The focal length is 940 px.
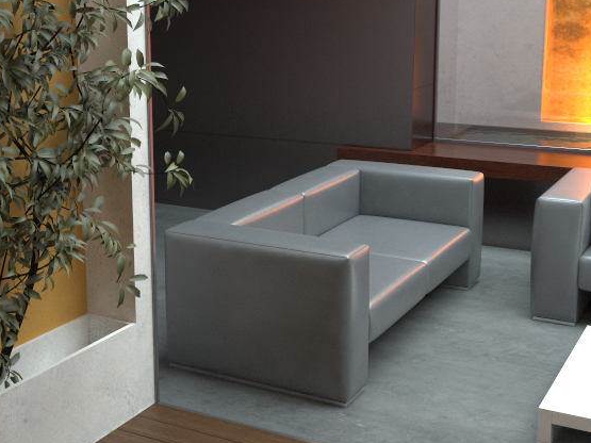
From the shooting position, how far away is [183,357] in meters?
4.33

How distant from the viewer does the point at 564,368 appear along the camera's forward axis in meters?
4.09

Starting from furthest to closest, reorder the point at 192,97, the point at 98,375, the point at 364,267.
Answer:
the point at 192,97, the point at 364,267, the point at 98,375

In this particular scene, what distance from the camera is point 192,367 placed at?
436 cm

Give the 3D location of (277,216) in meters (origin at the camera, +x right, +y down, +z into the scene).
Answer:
(-0.09, -0.02, 4.72)

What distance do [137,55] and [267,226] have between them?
1.42m

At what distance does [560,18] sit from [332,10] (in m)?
1.52

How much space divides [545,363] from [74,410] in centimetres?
222

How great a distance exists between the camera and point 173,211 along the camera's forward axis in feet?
24.1

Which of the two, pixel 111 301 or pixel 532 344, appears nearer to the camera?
pixel 111 301

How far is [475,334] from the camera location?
487 cm

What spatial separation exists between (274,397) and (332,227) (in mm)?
1480

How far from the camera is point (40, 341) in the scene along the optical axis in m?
3.66

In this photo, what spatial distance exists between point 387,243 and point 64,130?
6.64ft

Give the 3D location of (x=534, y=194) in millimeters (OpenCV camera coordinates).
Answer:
(1537, -181, 6237)

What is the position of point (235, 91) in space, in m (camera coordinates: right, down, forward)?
(-0.45, -0.98, 7.05)

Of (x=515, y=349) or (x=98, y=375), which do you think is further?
(x=515, y=349)

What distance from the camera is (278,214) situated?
4733 millimetres

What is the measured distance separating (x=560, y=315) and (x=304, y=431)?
1.81 m

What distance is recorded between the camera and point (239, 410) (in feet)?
13.1

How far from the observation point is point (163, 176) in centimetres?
753

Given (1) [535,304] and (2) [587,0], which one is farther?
(2) [587,0]

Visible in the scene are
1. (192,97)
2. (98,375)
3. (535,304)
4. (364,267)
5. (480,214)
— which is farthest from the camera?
(192,97)
